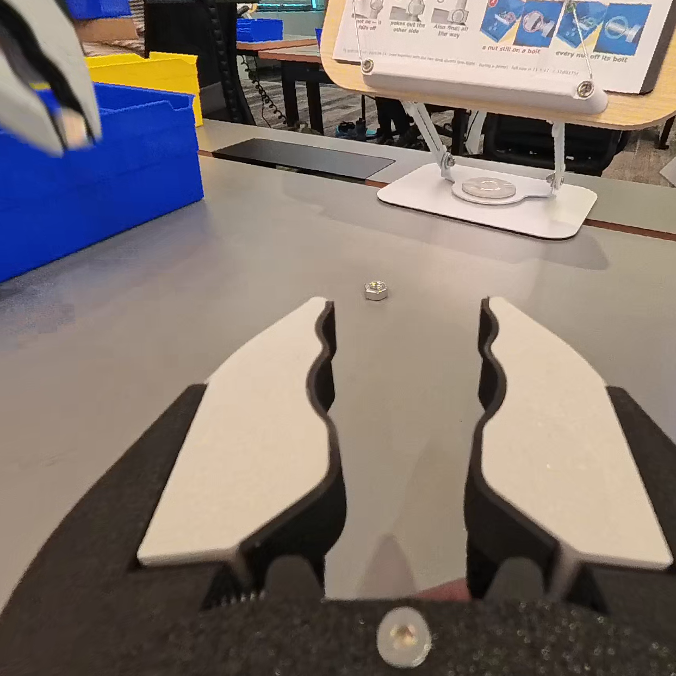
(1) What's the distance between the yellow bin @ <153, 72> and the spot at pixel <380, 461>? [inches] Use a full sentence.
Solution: distance from the yellow bin @ <153, 72> to the spot at pixel <380, 461> is roughly 28.7 in
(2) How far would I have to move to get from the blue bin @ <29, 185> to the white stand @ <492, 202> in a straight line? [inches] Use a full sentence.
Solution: Measured point to point, the blue bin @ <29, 185> and the white stand @ <492, 202> are 16.1 in apart.
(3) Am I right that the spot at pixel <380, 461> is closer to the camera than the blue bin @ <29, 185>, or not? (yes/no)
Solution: Yes
